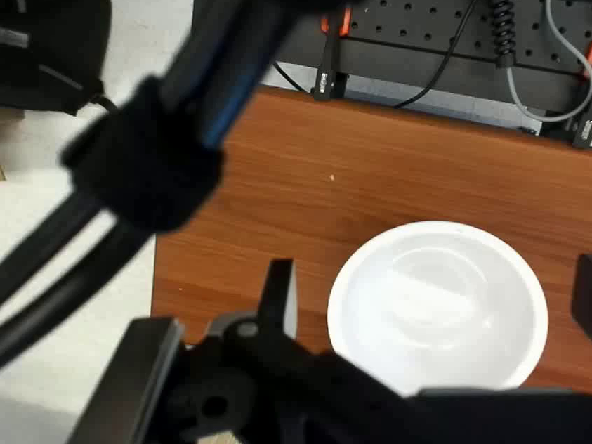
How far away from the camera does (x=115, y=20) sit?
137.6 cm

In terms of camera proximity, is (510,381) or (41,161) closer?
(510,381)

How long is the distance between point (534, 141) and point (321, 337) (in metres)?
0.33

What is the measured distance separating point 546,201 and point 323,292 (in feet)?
0.88

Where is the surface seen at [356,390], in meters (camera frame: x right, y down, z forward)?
(0.011, 0.029, 0.089)

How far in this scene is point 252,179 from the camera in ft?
1.93

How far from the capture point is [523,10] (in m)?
0.50

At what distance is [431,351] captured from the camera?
0.58 metres

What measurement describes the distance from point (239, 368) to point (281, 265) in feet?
0.15

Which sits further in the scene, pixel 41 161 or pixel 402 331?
pixel 41 161

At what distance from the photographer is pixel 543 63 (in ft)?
1.67

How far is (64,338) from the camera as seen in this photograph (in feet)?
6.02

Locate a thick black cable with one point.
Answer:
(143, 152)

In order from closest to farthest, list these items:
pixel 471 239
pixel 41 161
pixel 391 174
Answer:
pixel 471 239 → pixel 391 174 → pixel 41 161

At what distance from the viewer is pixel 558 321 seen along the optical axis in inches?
21.64

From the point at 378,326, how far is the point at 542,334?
0.591ft

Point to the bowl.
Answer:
(439, 306)

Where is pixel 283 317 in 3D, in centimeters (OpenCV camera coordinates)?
(-0.3, 2.3, 12.8)

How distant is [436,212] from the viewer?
548mm
